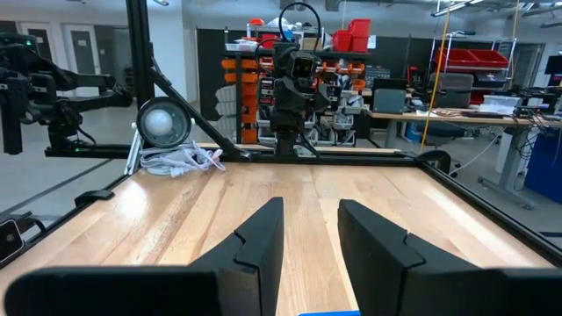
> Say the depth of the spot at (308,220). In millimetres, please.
Roughly 484 millimetres from the viewpoint.
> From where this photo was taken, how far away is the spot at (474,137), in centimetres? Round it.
Looks like 421 centimetres.
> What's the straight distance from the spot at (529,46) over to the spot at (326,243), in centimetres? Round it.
Close to 596 centimetres.
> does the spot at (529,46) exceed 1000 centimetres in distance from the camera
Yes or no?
No
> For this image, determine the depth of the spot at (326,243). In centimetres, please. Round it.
Approximately 42 centimetres.
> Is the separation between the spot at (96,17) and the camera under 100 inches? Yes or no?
No
